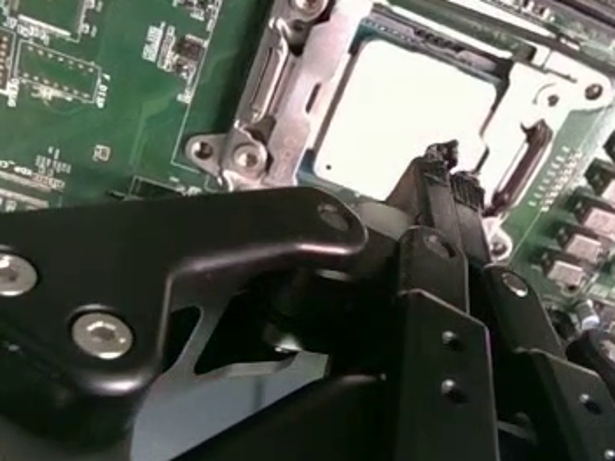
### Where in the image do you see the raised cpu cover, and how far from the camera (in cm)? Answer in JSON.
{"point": null, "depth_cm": null}

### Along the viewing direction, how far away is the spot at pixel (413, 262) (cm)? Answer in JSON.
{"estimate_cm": 11.0}

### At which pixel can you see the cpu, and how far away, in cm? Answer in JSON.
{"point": [395, 112], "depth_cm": 18.1}

